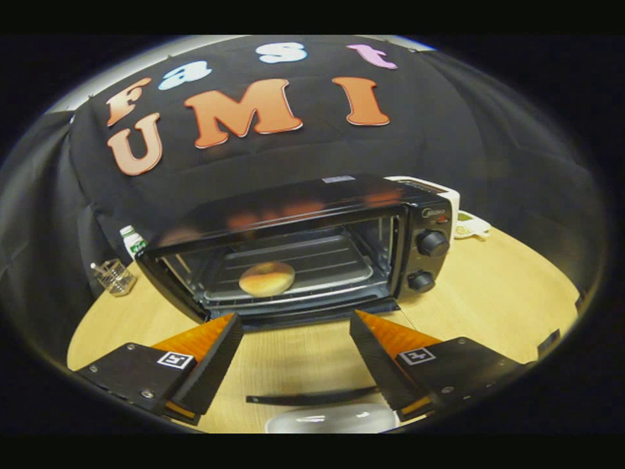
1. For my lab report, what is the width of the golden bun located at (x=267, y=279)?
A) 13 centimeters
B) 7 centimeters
B) 7 centimeters
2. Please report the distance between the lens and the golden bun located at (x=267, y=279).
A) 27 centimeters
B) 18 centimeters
A) 27 centimeters
